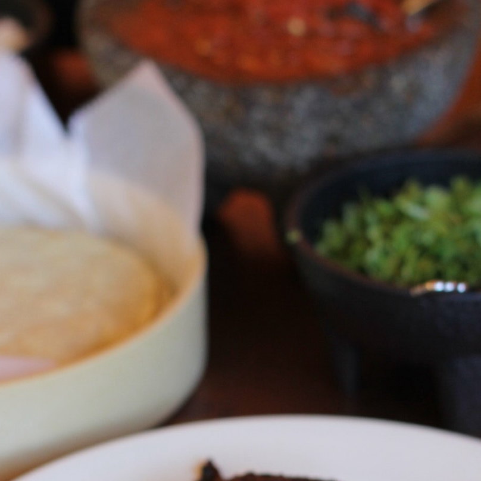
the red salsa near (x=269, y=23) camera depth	78 centimeters.
